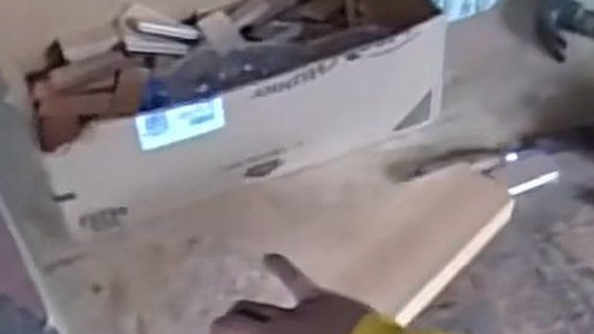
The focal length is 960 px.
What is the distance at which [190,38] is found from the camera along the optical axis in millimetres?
1056

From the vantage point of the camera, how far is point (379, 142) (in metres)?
0.965

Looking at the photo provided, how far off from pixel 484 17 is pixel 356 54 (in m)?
0.265

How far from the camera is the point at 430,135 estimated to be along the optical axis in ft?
3.181

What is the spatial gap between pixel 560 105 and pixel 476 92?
93 mm

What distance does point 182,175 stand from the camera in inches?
35.81

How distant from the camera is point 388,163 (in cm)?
95.2

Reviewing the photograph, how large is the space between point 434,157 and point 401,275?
244mm

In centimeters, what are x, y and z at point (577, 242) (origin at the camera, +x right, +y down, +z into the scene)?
(26.0, 7.0, 87.8)

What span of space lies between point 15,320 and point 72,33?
873 mm

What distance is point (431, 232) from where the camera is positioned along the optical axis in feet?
2.470

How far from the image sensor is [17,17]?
39.85 inches

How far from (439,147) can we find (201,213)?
0.246 m

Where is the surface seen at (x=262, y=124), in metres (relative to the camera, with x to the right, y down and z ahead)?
(-0.031, -0.039, 0.874)

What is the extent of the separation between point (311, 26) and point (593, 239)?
37.7cm

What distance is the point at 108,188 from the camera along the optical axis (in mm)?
888

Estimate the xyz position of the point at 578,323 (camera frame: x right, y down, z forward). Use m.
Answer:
(0.245, 0.136, 0.824)

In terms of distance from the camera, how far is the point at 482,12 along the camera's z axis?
1.068m
